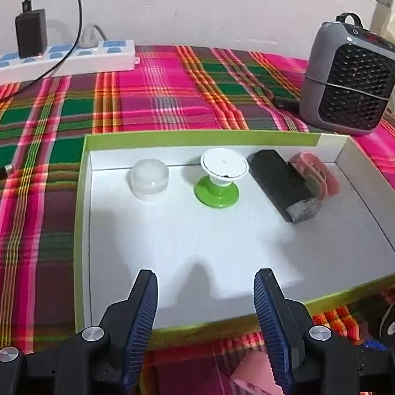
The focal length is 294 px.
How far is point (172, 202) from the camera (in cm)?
21.1
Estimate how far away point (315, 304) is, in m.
0.139
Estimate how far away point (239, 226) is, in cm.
20.6
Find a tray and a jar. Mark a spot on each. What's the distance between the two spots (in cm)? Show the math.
Tray: pixel (205, 139), depth ≈ 22.4 cm
Jar: pixel (149, 178), depth ≈ 19.9 cm
Offset in the image plane ≈ 5.0 cm
Depth offset = 22.4 - 19.9 = 2.5 cm
Total distance = √(offset in the image plane² + depth offset²) = √(5.0² + 2.5²) = 5.6 cm
